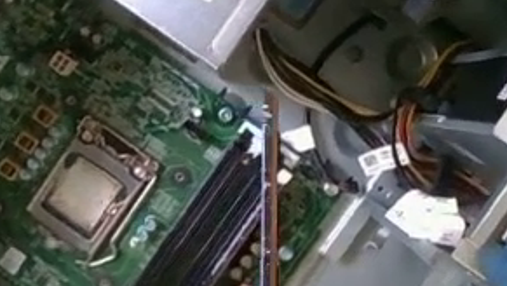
Query: Jaw opening for the processor socket near (100,180)?
Result: ~49 mm
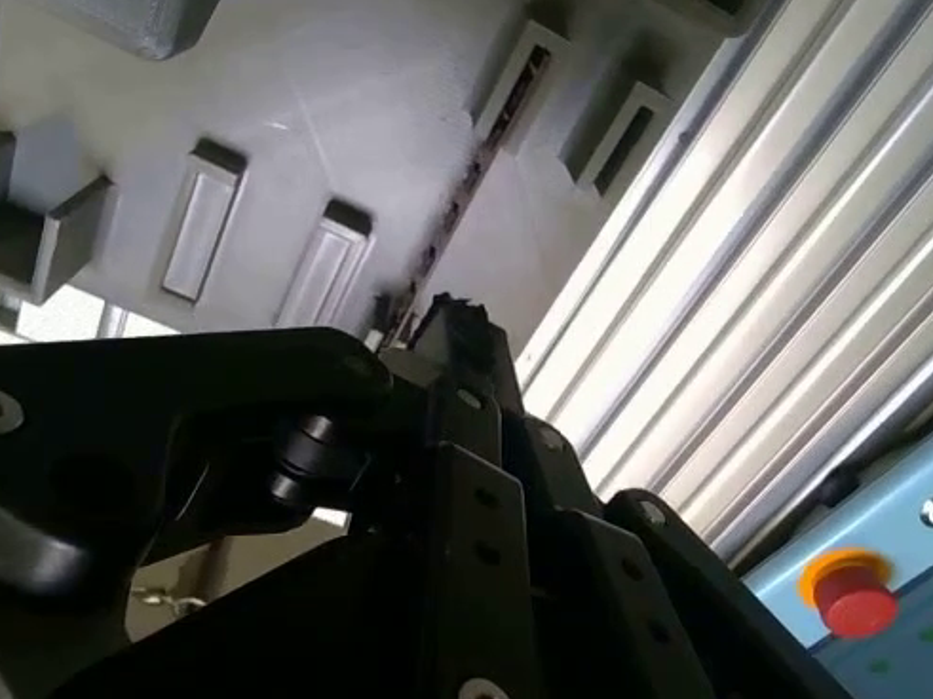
Query: Jaw opening for the red button near (854,603)?
Result: ~27 mm
